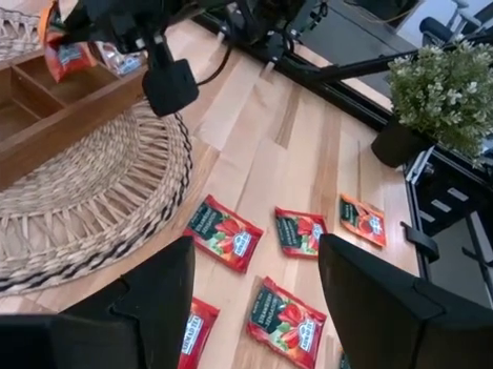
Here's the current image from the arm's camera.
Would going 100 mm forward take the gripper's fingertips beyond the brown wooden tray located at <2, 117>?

no

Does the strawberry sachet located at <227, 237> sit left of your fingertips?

yes

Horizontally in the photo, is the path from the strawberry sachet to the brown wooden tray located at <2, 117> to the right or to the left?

left

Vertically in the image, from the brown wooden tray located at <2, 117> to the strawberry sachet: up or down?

down

